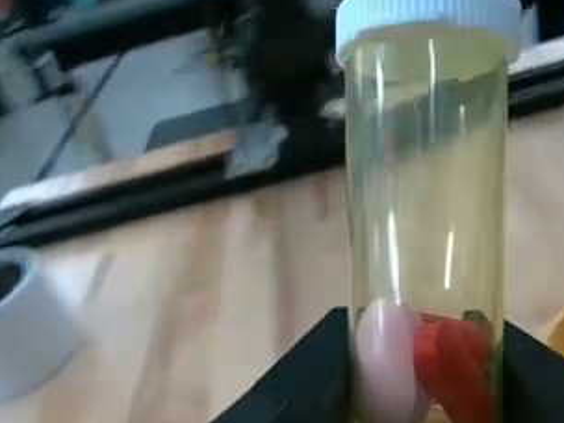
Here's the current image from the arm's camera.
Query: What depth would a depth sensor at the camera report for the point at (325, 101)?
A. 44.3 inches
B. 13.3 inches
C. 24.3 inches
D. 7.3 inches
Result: C.
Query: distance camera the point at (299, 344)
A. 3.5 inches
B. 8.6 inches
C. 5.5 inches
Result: A.
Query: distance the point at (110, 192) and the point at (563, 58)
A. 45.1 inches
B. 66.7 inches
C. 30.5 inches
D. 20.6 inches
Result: D.
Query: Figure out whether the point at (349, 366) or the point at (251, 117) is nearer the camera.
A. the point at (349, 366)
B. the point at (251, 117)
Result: A.
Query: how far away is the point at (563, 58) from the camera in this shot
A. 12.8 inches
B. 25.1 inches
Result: B.
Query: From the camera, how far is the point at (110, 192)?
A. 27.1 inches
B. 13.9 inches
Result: A.
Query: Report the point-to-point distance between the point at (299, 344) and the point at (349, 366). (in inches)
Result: 0.4 inches
